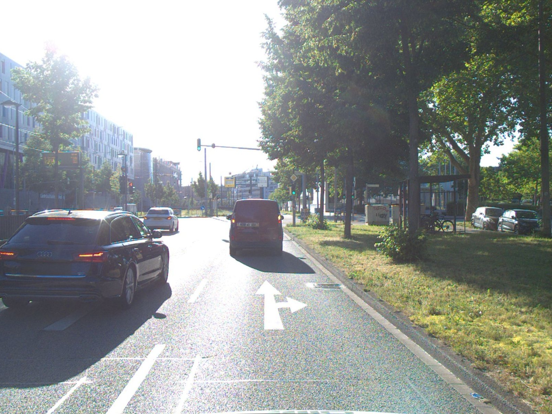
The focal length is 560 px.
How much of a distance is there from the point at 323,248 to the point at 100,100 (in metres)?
11.8

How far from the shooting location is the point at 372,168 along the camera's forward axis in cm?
2207

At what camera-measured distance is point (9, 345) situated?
21.1 feet

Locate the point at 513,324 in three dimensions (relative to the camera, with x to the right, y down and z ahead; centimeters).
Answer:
(288, 136, 674)

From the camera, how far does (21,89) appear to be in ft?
75.0

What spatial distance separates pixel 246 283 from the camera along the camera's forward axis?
12.0m

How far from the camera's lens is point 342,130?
19.9 metres

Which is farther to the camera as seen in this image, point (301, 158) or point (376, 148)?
point (301, 158)

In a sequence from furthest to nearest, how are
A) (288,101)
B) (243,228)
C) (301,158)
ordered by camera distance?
(301,158), (288,101), (243,228)

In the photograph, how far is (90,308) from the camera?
280 inches

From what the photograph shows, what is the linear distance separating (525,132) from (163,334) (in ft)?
93.1

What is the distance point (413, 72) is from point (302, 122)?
9.73 meters

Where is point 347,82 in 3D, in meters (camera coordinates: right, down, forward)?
(2.05, -3.39, 15.87)

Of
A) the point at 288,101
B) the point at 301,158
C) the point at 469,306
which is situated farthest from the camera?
the point at 301,158

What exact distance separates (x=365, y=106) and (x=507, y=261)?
963 cm

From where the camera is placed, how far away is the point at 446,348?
604 centimetres

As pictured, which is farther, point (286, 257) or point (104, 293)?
point (286, 257)

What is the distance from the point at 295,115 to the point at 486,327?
66.4ft

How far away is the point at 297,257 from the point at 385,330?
11200mm

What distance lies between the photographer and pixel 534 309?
7665 mm

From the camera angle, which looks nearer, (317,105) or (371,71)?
(371,71)

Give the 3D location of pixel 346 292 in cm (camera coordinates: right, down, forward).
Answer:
(141, 161, 1106)

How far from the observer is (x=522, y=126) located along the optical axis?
3000 cm
